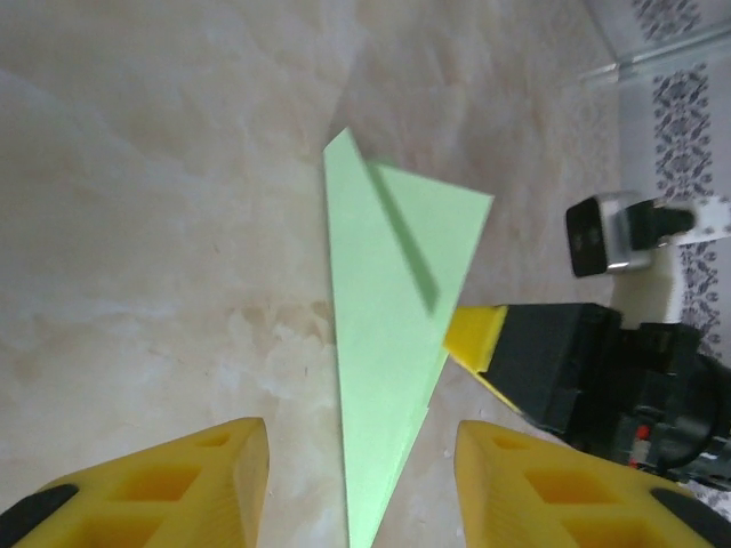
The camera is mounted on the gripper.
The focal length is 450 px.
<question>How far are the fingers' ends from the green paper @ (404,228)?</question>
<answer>The green paper @ (404,228) is 12.6 centimeters away.</answer>
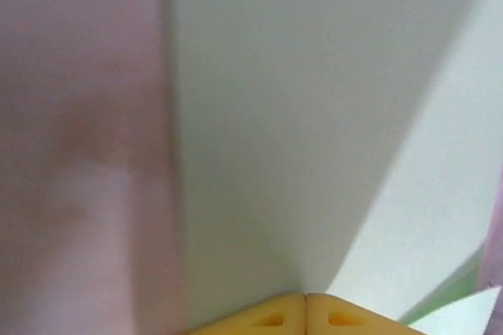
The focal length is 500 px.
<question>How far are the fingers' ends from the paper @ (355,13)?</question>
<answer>The paper @ (355,13) is 5.8 centimeters away.</answer>
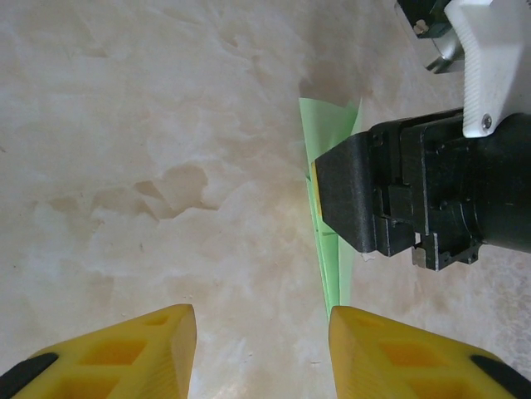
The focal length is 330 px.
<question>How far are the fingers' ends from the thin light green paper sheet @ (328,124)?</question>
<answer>The thin light green paper sheet @ (328,124) is 19.7 centimeters away.</answer>
